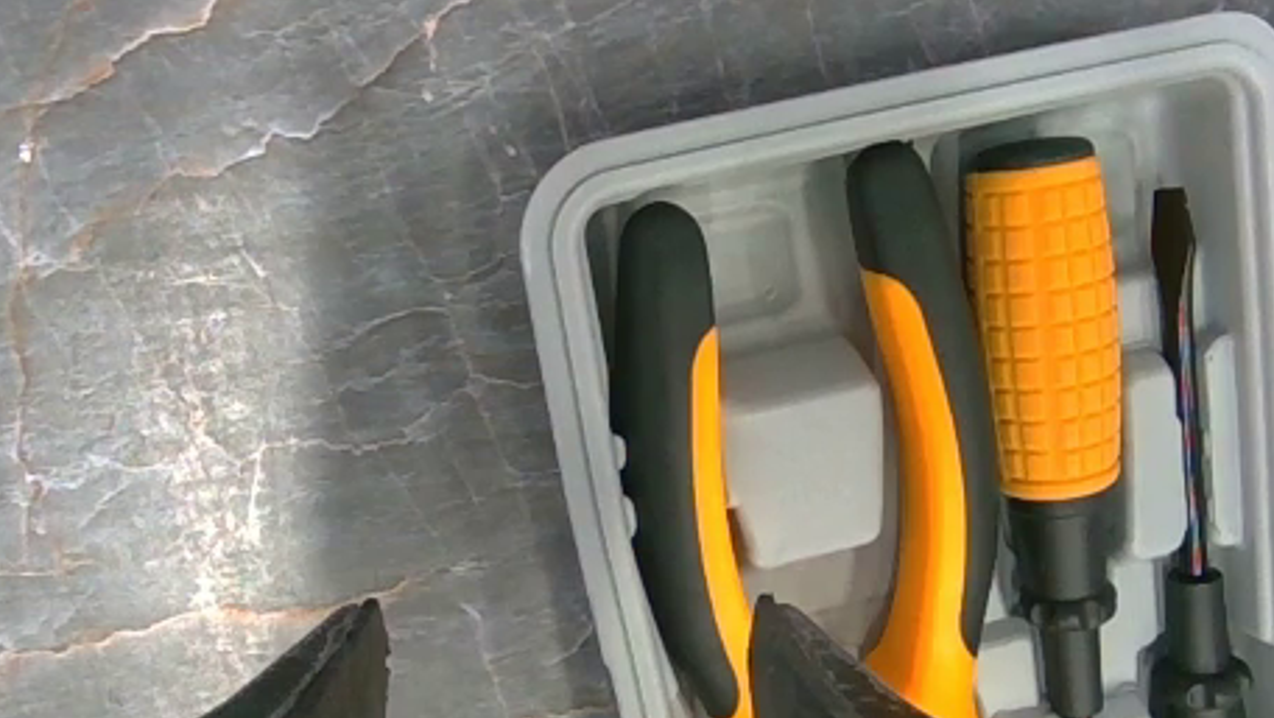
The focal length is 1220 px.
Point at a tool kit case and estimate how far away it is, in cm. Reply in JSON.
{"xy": [1219, 118], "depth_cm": 18.4}
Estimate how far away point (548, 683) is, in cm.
21.4
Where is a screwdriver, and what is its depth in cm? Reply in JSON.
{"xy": [1037, 194], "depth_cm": 18.0}
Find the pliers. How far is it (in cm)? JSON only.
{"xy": [666, 333], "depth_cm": 17.7}
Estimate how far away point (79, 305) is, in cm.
18.7
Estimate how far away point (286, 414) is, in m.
0.196
